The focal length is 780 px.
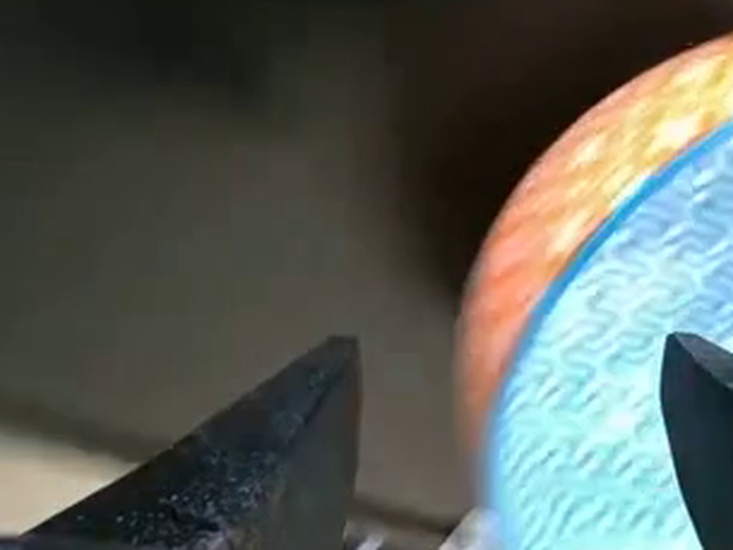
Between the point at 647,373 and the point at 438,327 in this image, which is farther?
the point at 438,327

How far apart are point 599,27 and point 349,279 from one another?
7.4 cm

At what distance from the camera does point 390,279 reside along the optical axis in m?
0.174

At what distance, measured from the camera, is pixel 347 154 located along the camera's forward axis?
6.21 inches

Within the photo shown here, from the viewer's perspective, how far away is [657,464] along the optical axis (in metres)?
0.146

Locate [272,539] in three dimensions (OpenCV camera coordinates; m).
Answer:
(-0.008, 0.023, 0.071)

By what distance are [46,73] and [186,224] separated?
37mm

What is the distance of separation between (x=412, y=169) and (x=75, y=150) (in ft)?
0.210

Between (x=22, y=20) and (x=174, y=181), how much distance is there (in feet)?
0.123

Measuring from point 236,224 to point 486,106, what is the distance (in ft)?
0.184

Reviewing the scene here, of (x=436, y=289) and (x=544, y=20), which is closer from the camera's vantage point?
(x=544, y=20)

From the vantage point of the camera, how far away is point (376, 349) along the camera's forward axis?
0.185 meters

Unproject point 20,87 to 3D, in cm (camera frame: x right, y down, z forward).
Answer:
(-6.1, -3.3, 14.5)

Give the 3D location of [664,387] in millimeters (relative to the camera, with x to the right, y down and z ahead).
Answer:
(40, 15, 101)

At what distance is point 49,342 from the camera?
173 millimetres

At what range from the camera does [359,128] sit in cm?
15.5

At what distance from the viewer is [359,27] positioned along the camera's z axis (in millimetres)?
145

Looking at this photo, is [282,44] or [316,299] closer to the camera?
[282,44]

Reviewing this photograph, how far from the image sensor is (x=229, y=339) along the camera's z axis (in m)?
0.178

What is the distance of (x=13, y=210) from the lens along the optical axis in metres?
0.157

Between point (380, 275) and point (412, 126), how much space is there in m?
0.035
